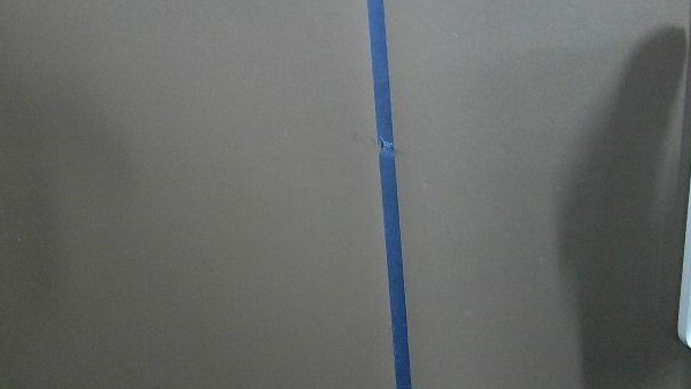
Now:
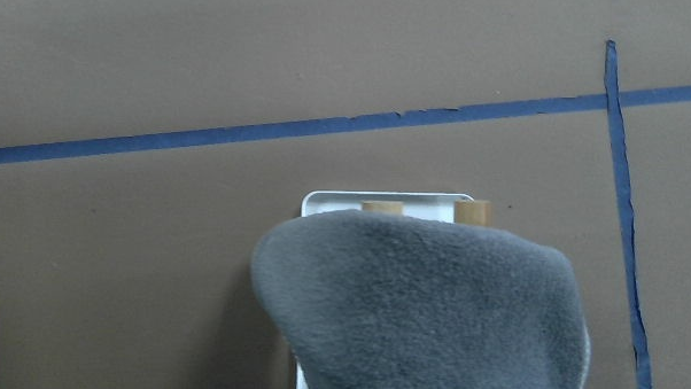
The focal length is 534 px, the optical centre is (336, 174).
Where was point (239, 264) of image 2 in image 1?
[639, 38]
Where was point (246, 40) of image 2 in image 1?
out of view
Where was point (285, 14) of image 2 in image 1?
out of view
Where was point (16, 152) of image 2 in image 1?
out of view
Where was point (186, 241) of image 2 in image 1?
[586, 14]
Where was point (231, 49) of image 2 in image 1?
out of view
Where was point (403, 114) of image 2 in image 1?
out of view
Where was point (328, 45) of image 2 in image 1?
out of view
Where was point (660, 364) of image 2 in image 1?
out of view
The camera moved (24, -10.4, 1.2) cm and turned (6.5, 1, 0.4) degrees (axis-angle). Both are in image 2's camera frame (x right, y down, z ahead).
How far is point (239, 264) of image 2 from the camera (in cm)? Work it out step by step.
Match in image 1: (639, 38)
Lens distortion: small
Corrected for the turn = (639, 38) rotated by (-6.5, -1, -0.4) degrees = (620, 100)
Disparity in x = 620 - 239 = 381 px
Pixels from centre = 620 - 336 = 284 px
Depth = (focal length * move right - pixels from centre * move ahead) / disparity = (534 * 24 - 284 * 1.2) / 381 = (12816 - 340.8) / 381 = 12475.2 / 381 = 32.7 cm
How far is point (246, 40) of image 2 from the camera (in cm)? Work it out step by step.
Match in image 1: out of view, so can't triangulate
Estimated depth ≈ 33.4 cm
